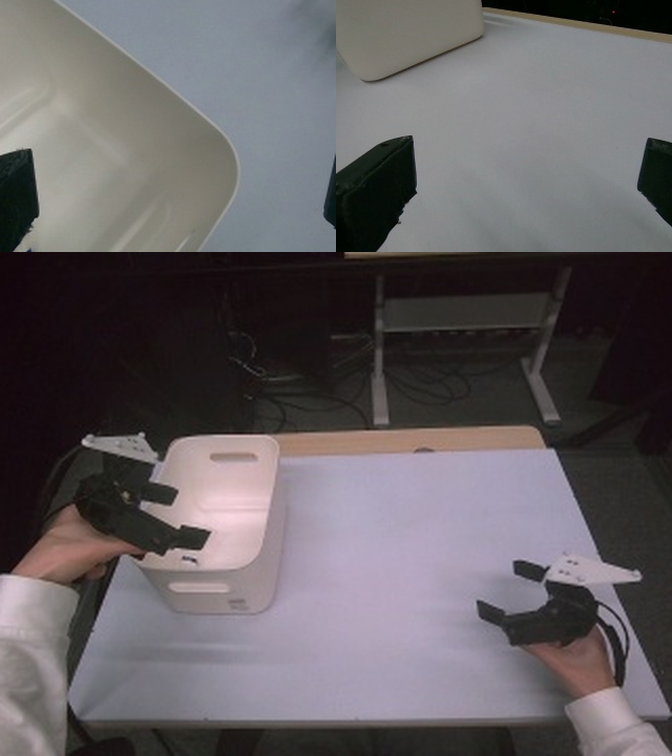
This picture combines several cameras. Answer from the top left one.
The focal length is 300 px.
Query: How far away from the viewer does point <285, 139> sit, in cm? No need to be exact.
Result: Roughly 37 centimeters
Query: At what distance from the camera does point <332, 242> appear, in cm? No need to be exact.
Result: Roughly 32 centimeters
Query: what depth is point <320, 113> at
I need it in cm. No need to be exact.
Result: Roughly 39 centimeters
